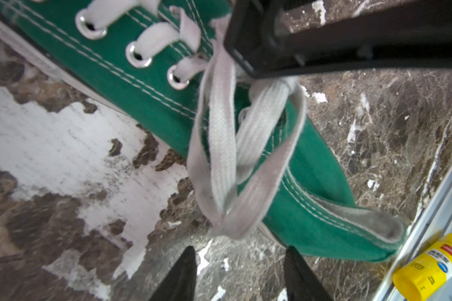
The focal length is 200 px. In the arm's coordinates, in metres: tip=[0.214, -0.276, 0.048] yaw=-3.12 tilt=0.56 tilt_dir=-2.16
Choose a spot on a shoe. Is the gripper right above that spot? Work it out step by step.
Shoe: pixel (122, 32)
Where the gripper would land: (216, 224)
Gap right in the image: about -0.047 m
Gap up in the image: about 0.093 m
Image right, in the arm's axes = (cos(yaw), sin(yaw)) = (cos(-3.12), sin(-3.12)) = (-1.000, -0.022)
Image up, in the arm's axes = (-sin(yaw), cos(yaw)) = (0.022, -1.000)
Move = gap right * image right + gap up * image up = -0.047 * (-1.000, -0.022) + 0.093 * (0.022, -1.000) = (0.049, -0.092) m
Goal = tip + move = (0.214, -0.276) + (0.049, -0.092) = (0.263, -0.368) m
Distance to move = sqrt(0.049^2 + (-0.092)^2) = 0.104 m
Lined up (within 0.02 m)? 0.104 >= 0.02, so no
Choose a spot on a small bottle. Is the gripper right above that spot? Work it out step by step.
Small bottle: pixel (423, 276)
Where the gripper would land: (216, 224)
Gap right in the image: about 0.195 m
Gap up in the image: about -0.065 m
Image right, in the arm's axes = (cos(yaw), sin(yaw)) = (cos(-3.12), sin(-3.12)) = (-1.000, -0.022)
Image up, in the arm's axes = (-sin(yaw), cos(yaw)) = (0.022, -1.000)
Move = gap right * image right + gap up * image up = 0.195 * (-1.000, -0.022) + (-0.065) * (0.022, -1.000) = (-0.196, 0.061) m
Goal = tip + move = (0.214, -0.276) + (-0.196, 0.061) = (0.018, -0.215) m
Distance to move = sqrt((-0.196)^2 + 0.061^2) = 0.205 m
Lined up (within 0.02 m)? 0.205 >= 0.02, so no
